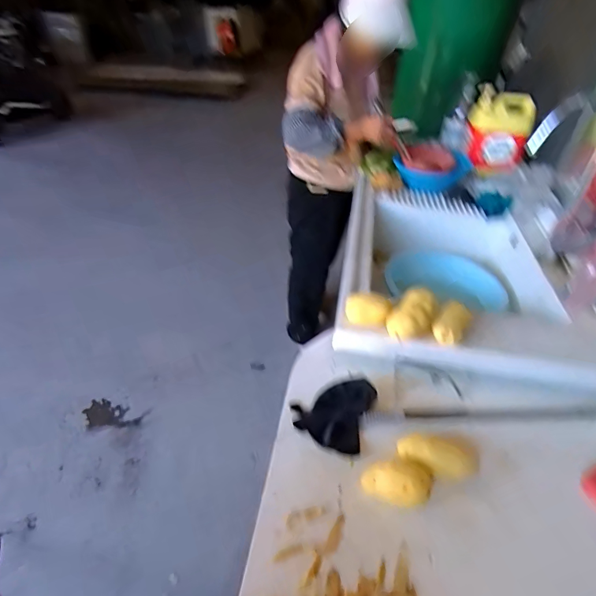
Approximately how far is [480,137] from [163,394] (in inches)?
64.61

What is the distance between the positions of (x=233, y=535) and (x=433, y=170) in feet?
4.715

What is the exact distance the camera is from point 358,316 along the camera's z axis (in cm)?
78.2

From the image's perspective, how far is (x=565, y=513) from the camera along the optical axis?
1.968ft

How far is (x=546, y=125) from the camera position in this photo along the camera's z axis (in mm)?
855

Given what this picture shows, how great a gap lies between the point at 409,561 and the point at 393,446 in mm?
165

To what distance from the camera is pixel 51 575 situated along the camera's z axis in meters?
1.222

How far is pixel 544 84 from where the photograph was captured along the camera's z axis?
1531 millimetres

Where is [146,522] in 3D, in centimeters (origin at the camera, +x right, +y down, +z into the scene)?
(-52.0, 77.5, 137.7)

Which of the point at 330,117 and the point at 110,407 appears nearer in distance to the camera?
the point at 330,117

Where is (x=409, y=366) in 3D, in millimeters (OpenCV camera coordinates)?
(227, 139, 811)

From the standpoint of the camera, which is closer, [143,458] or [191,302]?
[143,458]

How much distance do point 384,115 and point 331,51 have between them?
26.7 centimetres

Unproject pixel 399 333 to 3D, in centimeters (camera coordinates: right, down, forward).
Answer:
(19.6, 6.9, 77.3)

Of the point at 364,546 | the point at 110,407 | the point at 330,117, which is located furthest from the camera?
the point at 110,407

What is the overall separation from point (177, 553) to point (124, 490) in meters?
0.309

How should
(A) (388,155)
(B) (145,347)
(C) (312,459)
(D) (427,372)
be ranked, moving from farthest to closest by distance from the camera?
(B) (145,347), (A) (388,155), (D) (427,372), (C) (312,459)

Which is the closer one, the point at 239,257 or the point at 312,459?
the point at 312,459

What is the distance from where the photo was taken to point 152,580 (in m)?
1.237

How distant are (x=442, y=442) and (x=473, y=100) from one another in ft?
4.371

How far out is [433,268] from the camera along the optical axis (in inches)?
55.13

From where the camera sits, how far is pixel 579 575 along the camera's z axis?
0.556 meters

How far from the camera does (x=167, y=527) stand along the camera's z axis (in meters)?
1.368
